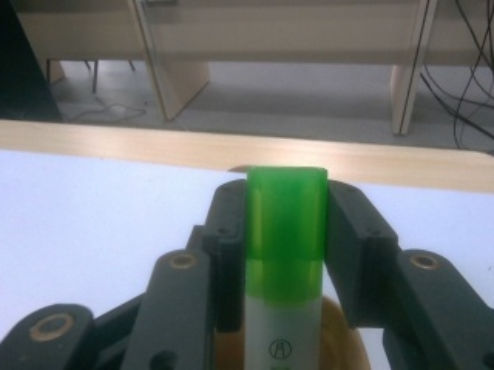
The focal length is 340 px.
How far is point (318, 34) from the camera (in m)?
1.331
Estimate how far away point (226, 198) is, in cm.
9.2
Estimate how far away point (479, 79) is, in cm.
173.5
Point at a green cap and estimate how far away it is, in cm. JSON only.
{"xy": [286, 188], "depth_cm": 9.0}
